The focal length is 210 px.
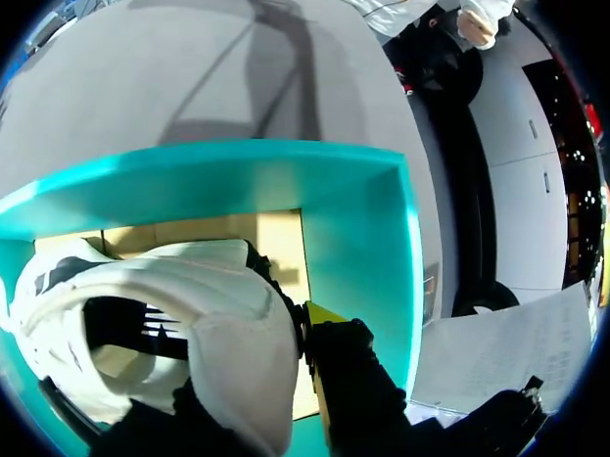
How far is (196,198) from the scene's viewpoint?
105mm

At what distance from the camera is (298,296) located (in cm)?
20.9

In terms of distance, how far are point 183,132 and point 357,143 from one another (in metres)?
0.219

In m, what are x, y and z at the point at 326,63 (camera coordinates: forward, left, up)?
(0.257, -0.038, 0.269)

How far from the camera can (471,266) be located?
146.9cm

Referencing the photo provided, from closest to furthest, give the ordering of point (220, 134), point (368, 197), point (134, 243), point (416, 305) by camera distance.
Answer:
point (416, 305) → point (368, 197) → point (134, 243) → point (220, 134)

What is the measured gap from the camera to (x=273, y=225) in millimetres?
204

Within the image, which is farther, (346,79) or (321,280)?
(346,79)

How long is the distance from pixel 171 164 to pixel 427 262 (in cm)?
36.5

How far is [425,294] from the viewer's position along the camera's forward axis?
0.303m

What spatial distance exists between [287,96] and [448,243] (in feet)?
6.199

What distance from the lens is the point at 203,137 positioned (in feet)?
0.604

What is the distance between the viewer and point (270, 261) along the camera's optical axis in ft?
0.658

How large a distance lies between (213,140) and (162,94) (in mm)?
103

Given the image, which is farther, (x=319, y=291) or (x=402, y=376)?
(x=319, y=291)

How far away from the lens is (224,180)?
8.5cm

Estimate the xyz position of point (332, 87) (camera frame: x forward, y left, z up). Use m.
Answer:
(0.255, -0.042, 0.209)

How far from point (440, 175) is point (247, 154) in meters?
2.002

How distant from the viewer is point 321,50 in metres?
0.257

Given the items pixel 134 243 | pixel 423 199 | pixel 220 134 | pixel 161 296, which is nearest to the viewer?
pixel 161 296

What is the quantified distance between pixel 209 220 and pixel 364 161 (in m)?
0.151

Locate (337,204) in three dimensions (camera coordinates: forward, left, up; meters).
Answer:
(0.147, -0.023, 0.018)

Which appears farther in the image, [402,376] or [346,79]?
[346,79]
